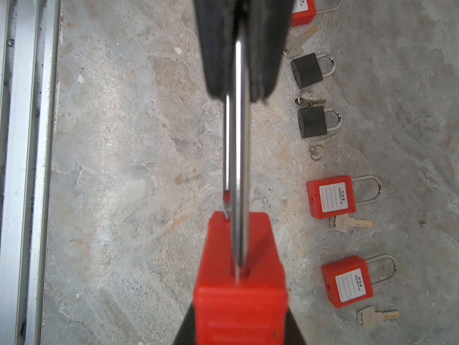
Question: In a NumPy image array indexed as img[row, col] with row 0 at the top, is the row index of the red padlock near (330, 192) larger than that of the key near (368, 316)?
Answer: no

Question: If the gripper moved a little to the left in this view, would it get closer to the red padlock?
Answer: no

Question: If we cropped this photo down to only its left half, would the red padlock still be in it?
Answer: no

Question: If the photo were rotated 360 degrees, which side would the key near (368, 316) end up on, right or left?
Answer: right

